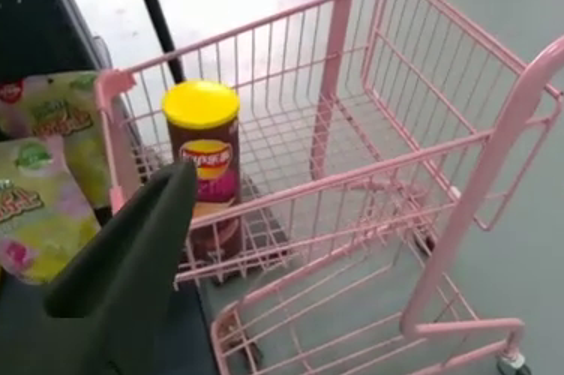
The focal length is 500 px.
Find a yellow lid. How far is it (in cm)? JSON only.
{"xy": [200, 102], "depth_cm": 46.7}
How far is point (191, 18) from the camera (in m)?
2.149
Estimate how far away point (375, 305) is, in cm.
120.5
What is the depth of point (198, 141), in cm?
46.2
